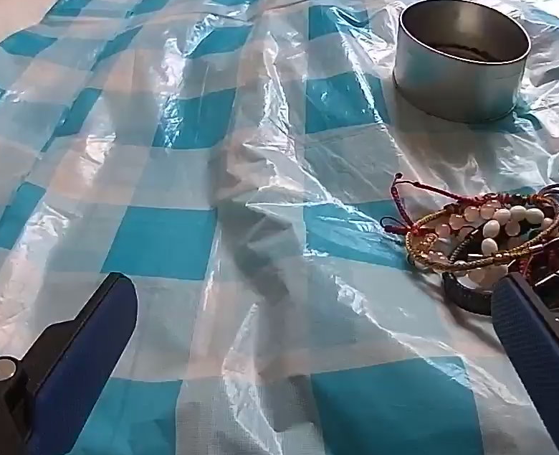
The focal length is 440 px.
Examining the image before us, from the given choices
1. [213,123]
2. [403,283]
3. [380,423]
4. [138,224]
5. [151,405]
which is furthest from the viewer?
[213,123]

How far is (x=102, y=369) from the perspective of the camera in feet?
0.307

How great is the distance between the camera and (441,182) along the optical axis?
0.247 meters

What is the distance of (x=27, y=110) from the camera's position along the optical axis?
0.300 meters

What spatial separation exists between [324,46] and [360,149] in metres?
0.124

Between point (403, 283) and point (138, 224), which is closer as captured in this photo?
point (403, 283)

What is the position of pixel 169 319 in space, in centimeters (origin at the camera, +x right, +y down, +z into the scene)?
(-5.3, 4.5, 20.5)

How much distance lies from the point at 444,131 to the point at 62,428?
27.3 centimetres

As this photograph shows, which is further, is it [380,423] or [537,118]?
[537,118]

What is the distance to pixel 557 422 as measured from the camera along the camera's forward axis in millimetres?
70

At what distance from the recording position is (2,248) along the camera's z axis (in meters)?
0.219

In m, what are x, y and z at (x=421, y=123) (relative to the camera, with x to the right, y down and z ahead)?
(0.096, -0.069, 0.281)

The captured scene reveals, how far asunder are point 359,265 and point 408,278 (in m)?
0.024

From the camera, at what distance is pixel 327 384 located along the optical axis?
160 millimetres

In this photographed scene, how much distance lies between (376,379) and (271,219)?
0.103 metres

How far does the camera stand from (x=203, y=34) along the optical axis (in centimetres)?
38.4

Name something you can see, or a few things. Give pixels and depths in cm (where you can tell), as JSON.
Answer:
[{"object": "blue-and-white checked plastic sheet", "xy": [171, 132], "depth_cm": 30.6}, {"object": "round silver tin", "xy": [461, 59]}]

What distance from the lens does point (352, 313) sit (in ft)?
0.576
